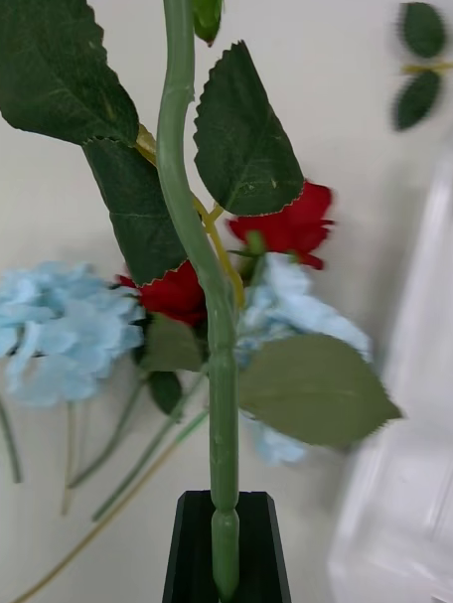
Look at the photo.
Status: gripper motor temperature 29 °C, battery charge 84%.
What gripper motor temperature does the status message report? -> The reported gripper motor temperature is 29 °C.
From this vantage point, how far off is the blue flowers at (54, 329) in cm? -> 32.6 centimetres
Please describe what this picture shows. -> A green stem with dark green leaves is held up close to the camera at a black gripper, with red and light blue flowers lying on a pale surface behind it.
Is the separation between the red flowers at (288, 225) and the camera under 10 centimetres? -> nope
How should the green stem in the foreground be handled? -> Grip it gently, avoiding the leaves.
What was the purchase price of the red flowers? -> The photo cannot show that.
